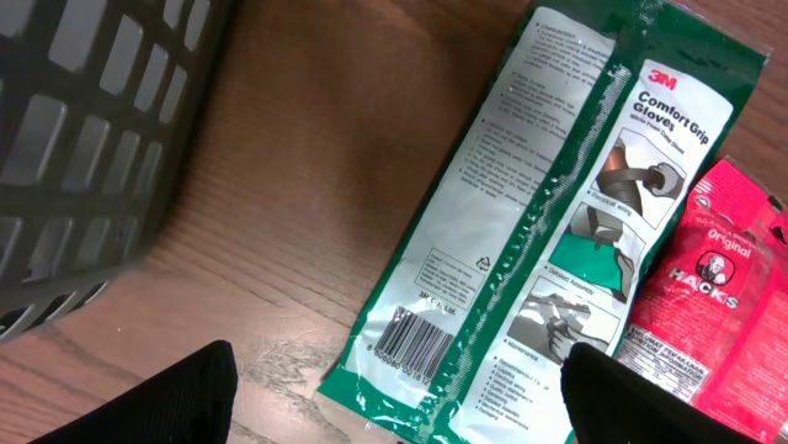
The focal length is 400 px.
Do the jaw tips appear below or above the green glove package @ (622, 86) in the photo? below
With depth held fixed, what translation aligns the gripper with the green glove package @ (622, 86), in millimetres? 129 right, 44 up
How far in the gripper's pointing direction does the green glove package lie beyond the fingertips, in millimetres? 164
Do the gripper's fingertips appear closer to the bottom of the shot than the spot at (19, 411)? no
